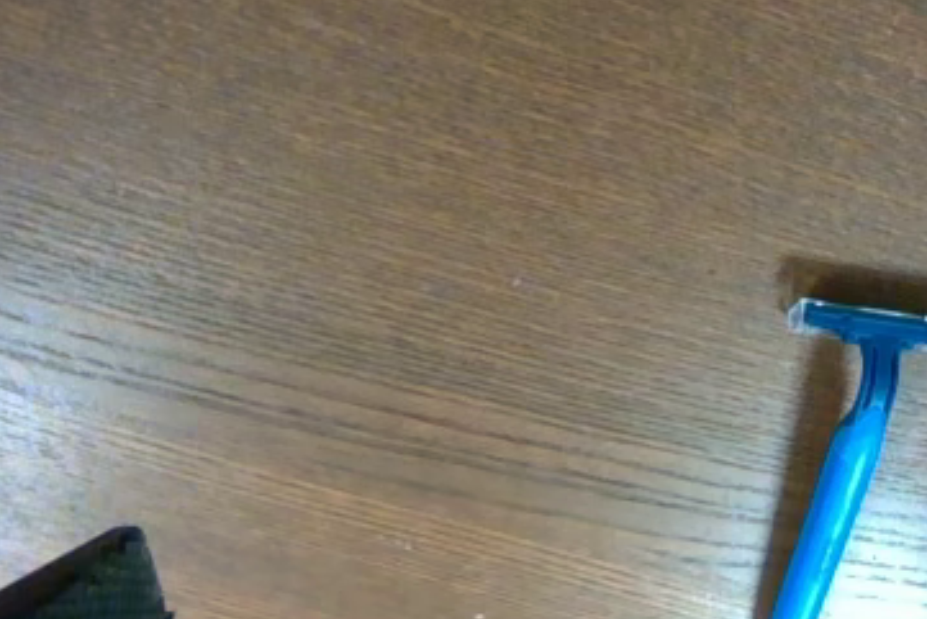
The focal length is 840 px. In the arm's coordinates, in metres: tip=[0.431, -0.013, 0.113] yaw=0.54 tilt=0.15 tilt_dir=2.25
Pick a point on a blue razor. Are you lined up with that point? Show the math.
Blue razor: pixel (889, 332)
Going straight down, the gripper lands at: (577, 265)
Gap right in the image ≈ 0.077 m
Gap up in the image ≈ -0.012 m
Image right, in the arm's axes = (cos(yaw), sin(yaw)) = (cos(0.54), sin(0.54)) = (0.858, 0.514)
Image up, in the arm's axes = (-sin(yaw), cos(yaw)) = (-0.514, 0.858)
Move = gap right × image right + gap up × image up = 0.077 × (0.858, 0.514) + (-0.012) × (-0.514, 0.858) = (0.072, 0.029) m
New position = tip + move = (0.431, -0.013) + (0.072, 0.029) = (0.503, 0.016) m
Distance to move = √(0.072² + 0.029²) = 0.078 m
Lined up (within 0.02 m)? 0.078 ≥ 0.02, so no
